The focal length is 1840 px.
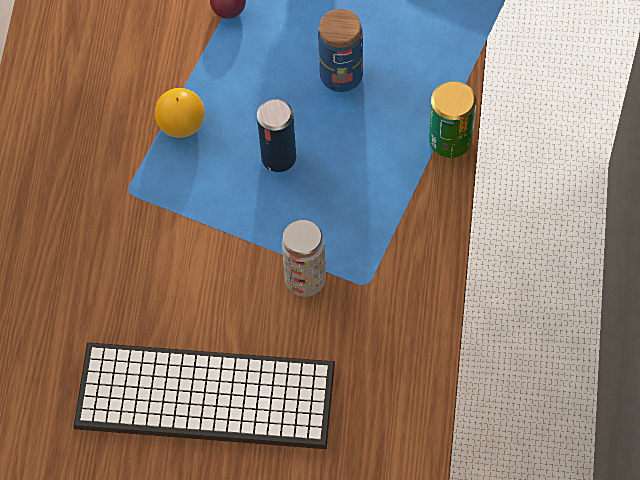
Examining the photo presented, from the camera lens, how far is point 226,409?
2.60 meters

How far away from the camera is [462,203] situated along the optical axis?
2754 mm

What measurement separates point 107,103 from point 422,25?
0.51 meters

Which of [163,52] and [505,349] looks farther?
[505,349]

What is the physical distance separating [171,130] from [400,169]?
35.0 centimetres

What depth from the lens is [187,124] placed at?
2765mm

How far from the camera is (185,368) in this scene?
8.613ft

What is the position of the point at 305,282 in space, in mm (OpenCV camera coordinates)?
(-21, 61, 2640)

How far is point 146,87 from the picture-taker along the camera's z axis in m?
2.86

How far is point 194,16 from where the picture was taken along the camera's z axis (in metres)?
2.92

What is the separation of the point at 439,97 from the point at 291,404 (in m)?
0.50

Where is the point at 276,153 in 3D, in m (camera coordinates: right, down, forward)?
(-0.064, -0.128, 2.727)

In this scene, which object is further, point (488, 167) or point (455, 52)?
point (488, 167)

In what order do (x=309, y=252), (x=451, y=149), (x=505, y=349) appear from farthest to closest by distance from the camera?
(x=505, y=349), (x=451, y=149), (x=309, y=252)

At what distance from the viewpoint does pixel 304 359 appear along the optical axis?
103.58 inches

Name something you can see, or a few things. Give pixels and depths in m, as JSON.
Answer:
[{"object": "jar", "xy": [340, 50], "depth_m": 2.736}]

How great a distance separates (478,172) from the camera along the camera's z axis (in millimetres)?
3643

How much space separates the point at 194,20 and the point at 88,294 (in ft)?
1.63
